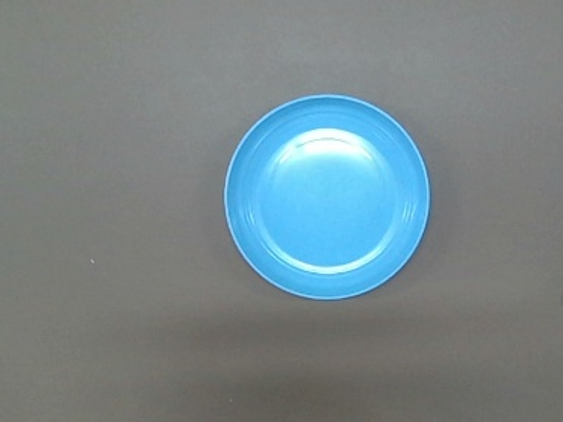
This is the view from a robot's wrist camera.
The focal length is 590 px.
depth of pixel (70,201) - 61.0 centimetres
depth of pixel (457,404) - 58.8 centimetres
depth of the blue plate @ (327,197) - 58.0 centimetres
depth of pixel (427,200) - 55.2 centimetres
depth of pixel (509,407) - 58.4 centimetres
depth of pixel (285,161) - 58.1 centimetres
